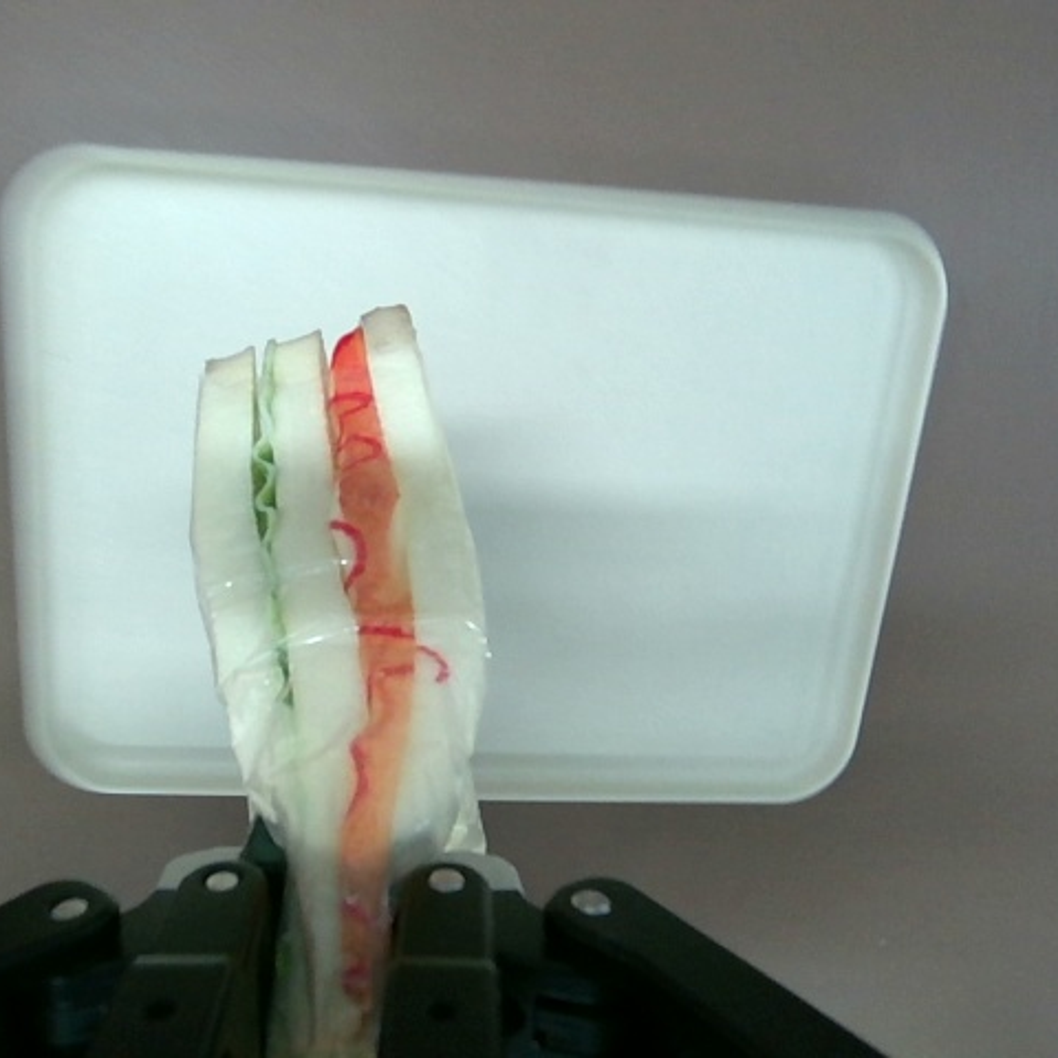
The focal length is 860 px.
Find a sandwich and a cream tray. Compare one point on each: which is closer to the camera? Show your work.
Sandwich: at (344, 662), depth: about 13.2 cm
Cream tray: at (699, 483), depth: about 37.9 cm
Depths: 13.2 < 37.9
Closer: sandwich
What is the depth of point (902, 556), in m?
0.397
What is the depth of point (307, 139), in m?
0.334
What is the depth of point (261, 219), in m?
0.337
